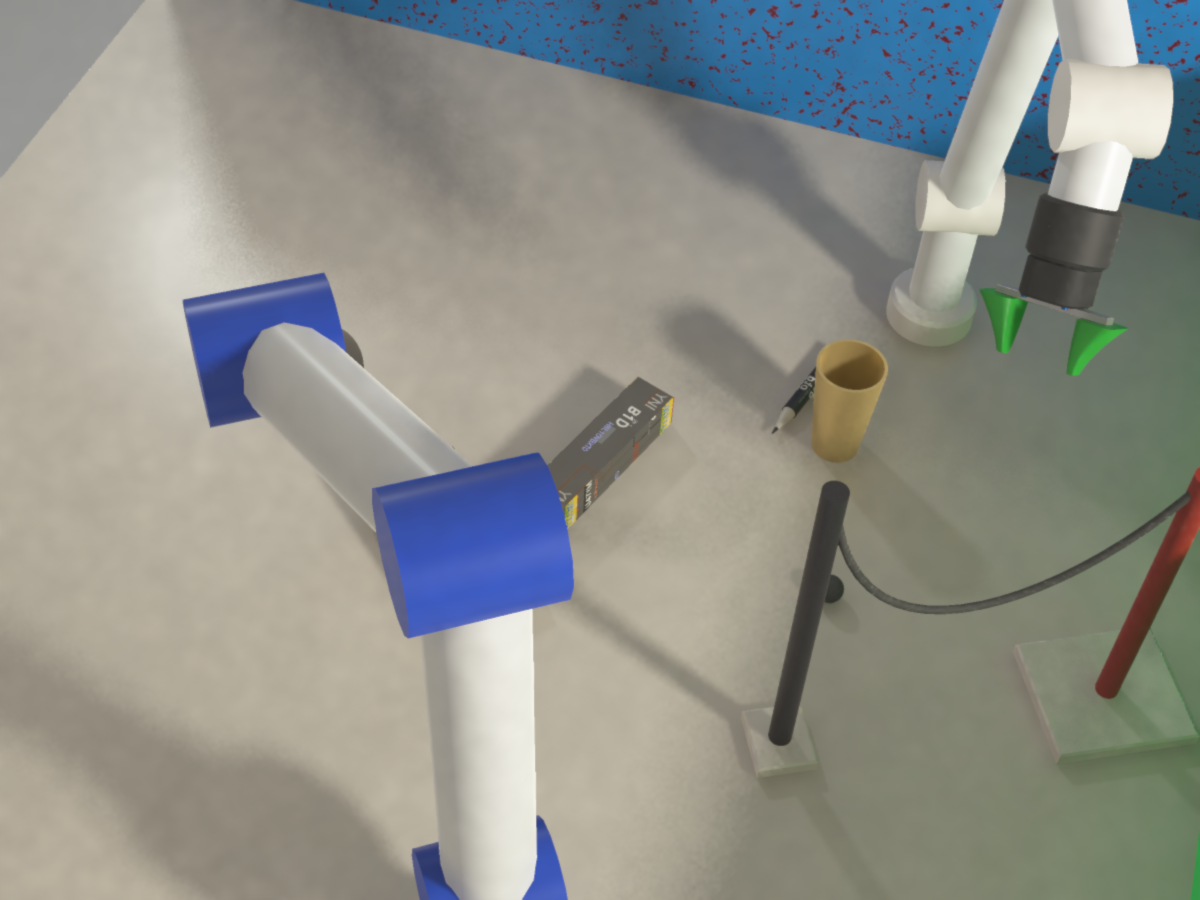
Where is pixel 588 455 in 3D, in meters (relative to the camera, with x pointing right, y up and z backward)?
(-0.011, -0.005, -1.689)

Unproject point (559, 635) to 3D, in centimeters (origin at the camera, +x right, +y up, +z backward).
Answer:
(-3.6, -16.5, -160.8)

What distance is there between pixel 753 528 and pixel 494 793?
59.5cm

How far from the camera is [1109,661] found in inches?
60.61

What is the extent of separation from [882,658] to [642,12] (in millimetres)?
813

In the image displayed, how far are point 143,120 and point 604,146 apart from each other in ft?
1.69

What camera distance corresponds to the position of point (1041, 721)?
5.135 ft

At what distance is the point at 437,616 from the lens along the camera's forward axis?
0.99 metres

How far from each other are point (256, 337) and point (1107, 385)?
98.2cm

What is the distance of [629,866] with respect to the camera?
1.47 m

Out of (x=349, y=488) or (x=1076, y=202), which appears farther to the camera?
(x=1076, y=202)

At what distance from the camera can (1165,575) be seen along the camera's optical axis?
142.9 centimetres

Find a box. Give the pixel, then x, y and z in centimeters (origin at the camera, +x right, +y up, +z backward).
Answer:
[609, 446], at (0.9, 0.3, -169.7)

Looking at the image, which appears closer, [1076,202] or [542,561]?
[542,561]

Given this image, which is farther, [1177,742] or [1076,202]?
[1177,742]

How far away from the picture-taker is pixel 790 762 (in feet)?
4.98

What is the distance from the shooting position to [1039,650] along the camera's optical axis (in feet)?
5.25

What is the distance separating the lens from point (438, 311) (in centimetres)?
185.2
